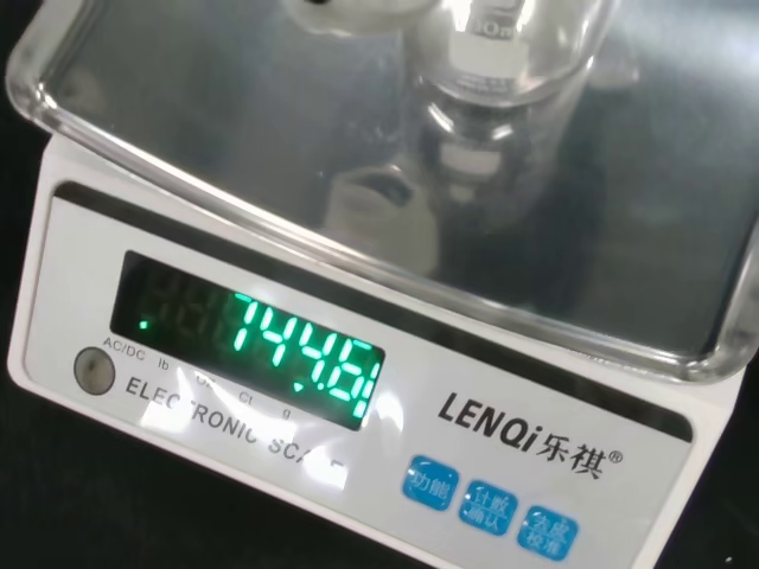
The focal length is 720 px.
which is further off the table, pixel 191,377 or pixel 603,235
pixel 603,235
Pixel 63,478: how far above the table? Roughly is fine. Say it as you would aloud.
zero millimetres
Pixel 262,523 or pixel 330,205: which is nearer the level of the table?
pixel 262,523
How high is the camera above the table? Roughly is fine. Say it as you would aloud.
two hundred thirty millimetres
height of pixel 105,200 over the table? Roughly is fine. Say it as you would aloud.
forty-eight millimetres
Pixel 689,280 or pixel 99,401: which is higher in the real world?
pixel 689,280
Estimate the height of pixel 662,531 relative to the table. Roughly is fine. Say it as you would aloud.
thirty-five millimetres
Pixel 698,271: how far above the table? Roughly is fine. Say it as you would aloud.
seventy millimetres
